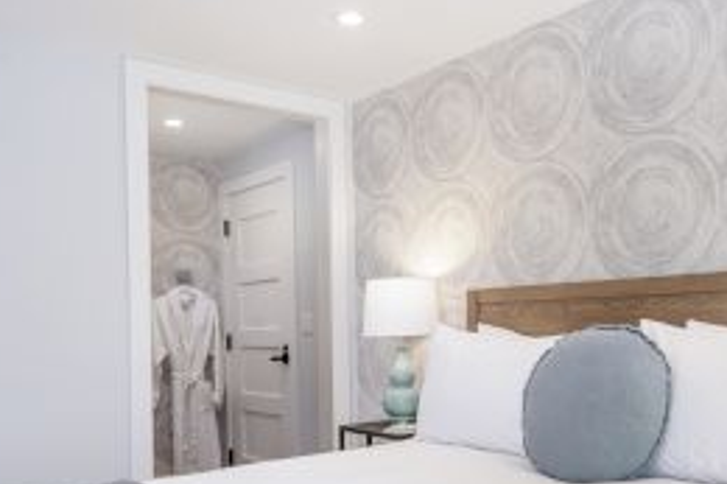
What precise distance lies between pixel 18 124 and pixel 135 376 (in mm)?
1119

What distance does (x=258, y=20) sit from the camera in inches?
121

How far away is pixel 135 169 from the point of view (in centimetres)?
341

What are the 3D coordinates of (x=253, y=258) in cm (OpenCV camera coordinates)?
(-73, 14, 521)

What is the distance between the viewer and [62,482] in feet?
10.2

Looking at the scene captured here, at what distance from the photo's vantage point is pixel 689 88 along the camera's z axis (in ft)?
8.02

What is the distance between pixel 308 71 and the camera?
3636 mm

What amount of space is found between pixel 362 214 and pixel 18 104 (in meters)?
1.62

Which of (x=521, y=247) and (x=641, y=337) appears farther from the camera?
(x=521, y=247)

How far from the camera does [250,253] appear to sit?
17.2 ft

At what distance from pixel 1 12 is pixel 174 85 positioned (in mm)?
720

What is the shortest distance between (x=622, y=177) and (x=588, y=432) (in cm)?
114

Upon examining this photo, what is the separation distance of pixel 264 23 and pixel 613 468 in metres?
2.17

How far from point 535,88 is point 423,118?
70cm

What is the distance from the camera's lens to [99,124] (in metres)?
3.38

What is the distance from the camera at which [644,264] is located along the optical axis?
255cm

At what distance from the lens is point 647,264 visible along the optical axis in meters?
2.54

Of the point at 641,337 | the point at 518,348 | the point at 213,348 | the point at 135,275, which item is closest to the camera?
the point at 641,337

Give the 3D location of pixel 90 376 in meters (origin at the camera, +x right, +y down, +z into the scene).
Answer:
(-1.13, 0.58, 3.24)

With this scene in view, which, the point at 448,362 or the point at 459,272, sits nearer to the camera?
the point at 448,362

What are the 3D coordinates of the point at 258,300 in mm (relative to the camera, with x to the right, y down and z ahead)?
(-686, 418, 5134)

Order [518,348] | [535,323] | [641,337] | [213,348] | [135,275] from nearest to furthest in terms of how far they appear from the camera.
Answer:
[641,337], [518,348], [535,323], [135,275], [213,348]

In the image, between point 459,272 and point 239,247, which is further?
point 239,247
